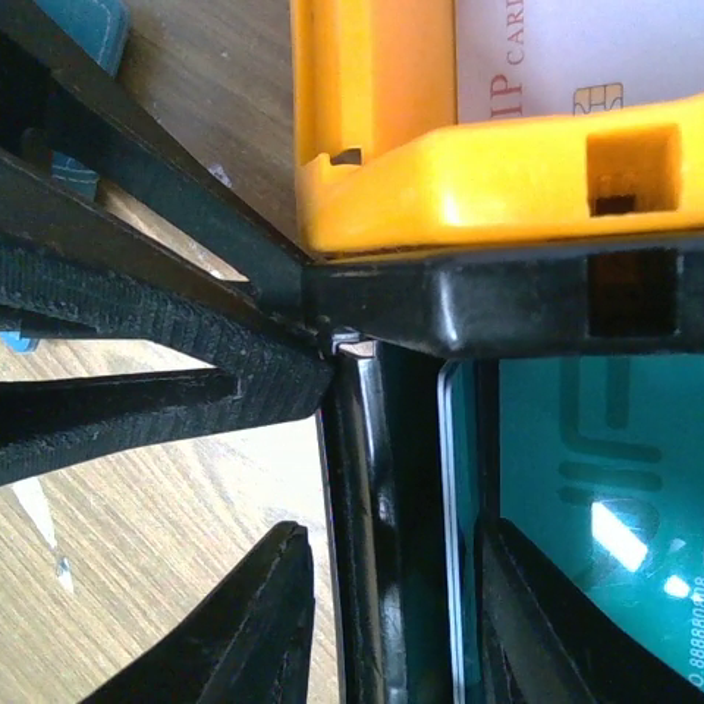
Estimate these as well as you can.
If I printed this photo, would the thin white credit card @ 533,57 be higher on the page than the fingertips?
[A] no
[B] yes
B
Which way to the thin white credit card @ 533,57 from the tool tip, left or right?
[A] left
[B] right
B
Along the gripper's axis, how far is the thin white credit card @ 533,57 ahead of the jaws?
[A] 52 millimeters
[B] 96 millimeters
A
